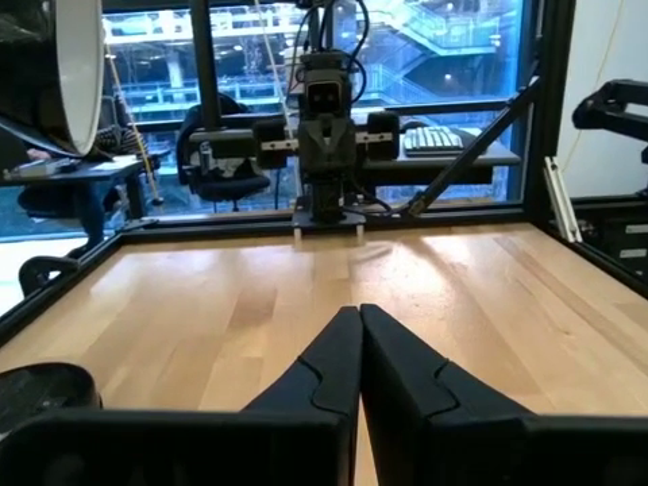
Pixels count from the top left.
Which lies at a shorter distance from the camera: the point at 203,105 or the point at 7,122?
Answer: The point at 7,122
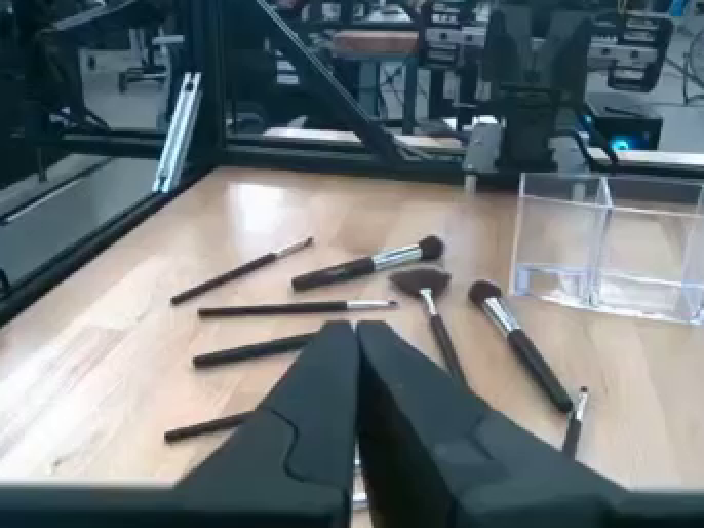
Which lies at a shorter distance from the camera: the point at 62,448 or the point at 255,204?
Answer: The point at 62,448
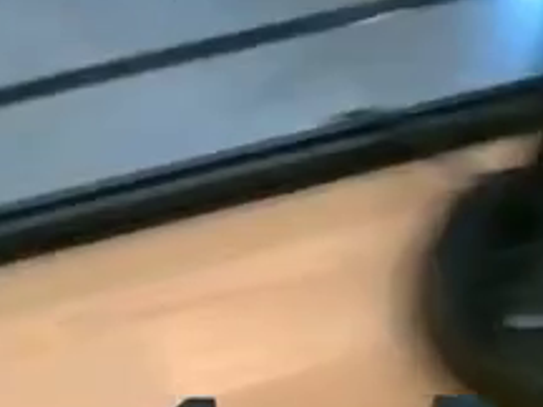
Which lies at a shorter distance from the camera: the point at 426,184 or the point at 8,365?
Answer: The point at 8,365
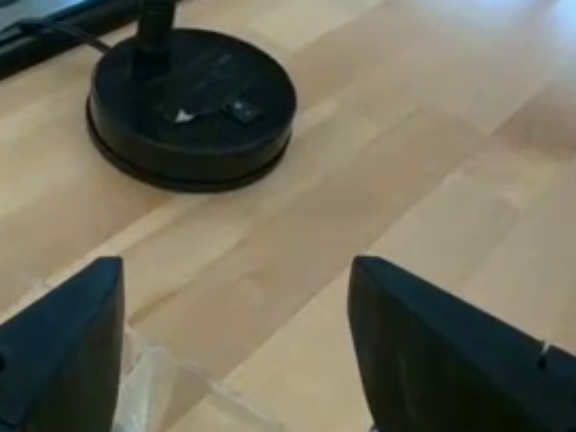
Which lies at a shorter distance from the camera: the point at 142,104 or the point at 172,350?
Answer: The point at 172,350
